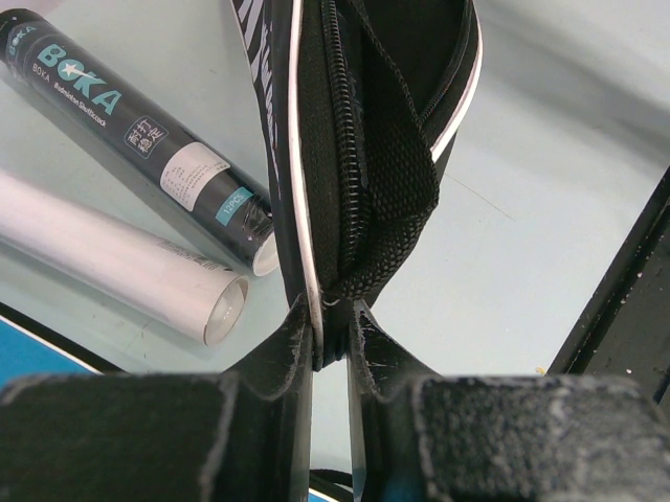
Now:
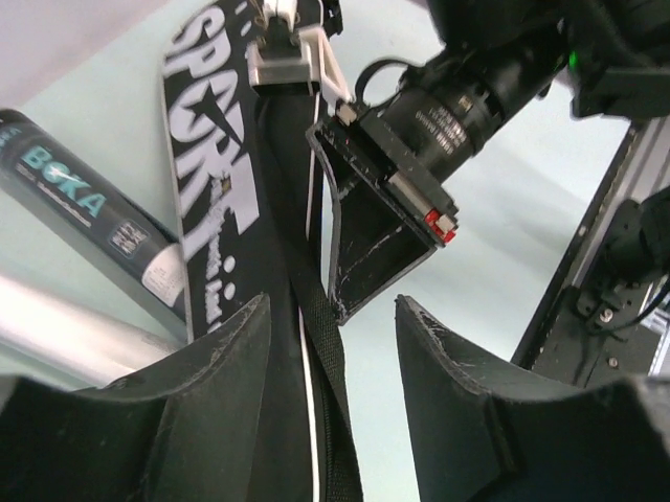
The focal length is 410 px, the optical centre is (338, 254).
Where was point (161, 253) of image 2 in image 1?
[180, 151]
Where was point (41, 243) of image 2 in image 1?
[62, 155]
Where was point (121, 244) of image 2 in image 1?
[137, 142]
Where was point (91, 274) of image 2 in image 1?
[112, 186]
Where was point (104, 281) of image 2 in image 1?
[125, 194]
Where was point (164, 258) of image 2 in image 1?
[183, 156]
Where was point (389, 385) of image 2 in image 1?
[444, 311]
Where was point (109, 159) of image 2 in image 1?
[133, 69]
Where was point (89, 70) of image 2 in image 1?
out of view
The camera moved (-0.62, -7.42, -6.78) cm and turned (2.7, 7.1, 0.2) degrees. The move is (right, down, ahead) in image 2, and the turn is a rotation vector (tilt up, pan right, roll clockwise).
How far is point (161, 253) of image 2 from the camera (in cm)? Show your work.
Same point in image 1: (180, 151)
Lens distortion: small
With the camera's turn undone = (180, 151) rotated by (-2.7, -7.1, -0.2) degrees = (120, 167)
Disparity in y = 167 - 253 = -86 px
Pixels from centre = 167 - 254 = -87 px
Depth = (focal length * move down - pixels from centre * move ahead) / disparity = (410 * (-7.42) - (-87) * (-6.78)) / (-86) = (-3042.2 - 589.86) / (-86) = -3632.06 / (-86) = 42.2 cm
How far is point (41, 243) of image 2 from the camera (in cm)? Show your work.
Same point in image 1: (62, 155)
Lens distortion: small
With the camera's turn undone = (62, 155) rotated by (-2.7, -7.1, -0.2) degrees = (-16, 168)
Disparity in y = 168 - 243 = -75 px
Pixels from centre = 168 - 254 = -86 px
Depth = (focal length * move down - pixels from centre * move ahead) / disparity = (410 * (-7.42) - (-86) * (-6.78)) / (-75) = (-3042.2 - 583.08) / (-75) = -3625.28 / (-75) = 48.3 cm
